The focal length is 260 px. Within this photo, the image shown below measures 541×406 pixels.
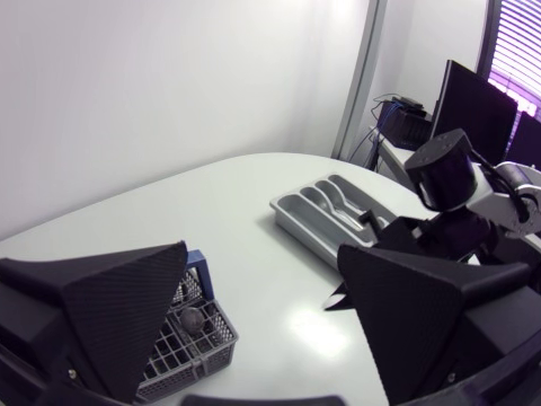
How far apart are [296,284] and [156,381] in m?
0.334

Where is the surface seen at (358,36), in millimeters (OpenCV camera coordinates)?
(456, -824, 1030)

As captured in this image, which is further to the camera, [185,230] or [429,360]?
[185,230]

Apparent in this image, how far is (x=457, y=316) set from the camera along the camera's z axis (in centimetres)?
4.1

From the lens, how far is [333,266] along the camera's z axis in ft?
1.757

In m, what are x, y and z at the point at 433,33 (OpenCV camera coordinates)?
(1.316, -1.303, 1.380)

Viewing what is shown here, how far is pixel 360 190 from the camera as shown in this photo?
0.720m

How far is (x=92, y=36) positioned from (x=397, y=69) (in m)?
2.060

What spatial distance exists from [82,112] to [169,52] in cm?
25.9

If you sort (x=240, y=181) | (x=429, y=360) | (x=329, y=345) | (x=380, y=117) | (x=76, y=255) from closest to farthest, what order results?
1. (x=429, y=360)
2. (x=329, y=345)
3. (x=76, y=255)
4. (x=240, y=181)
5. (x=380, y=117)

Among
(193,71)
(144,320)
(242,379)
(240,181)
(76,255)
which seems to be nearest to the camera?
(144,320)

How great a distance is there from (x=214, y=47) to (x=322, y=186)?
0.500 m

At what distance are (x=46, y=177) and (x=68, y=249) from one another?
7.39 inches

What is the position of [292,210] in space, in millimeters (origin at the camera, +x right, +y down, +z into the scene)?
(57, 19, 660)

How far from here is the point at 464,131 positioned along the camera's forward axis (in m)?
0.965

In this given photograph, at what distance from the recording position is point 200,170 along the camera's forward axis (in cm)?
76.5

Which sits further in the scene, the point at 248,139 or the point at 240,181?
the point at 248,139

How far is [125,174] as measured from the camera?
2.031ft

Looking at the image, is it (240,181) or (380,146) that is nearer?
(240,181)

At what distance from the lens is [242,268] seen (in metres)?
0.503

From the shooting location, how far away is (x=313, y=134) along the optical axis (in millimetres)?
1199

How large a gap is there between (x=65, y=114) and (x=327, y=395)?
745 millimetres

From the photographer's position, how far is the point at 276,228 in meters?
0.615
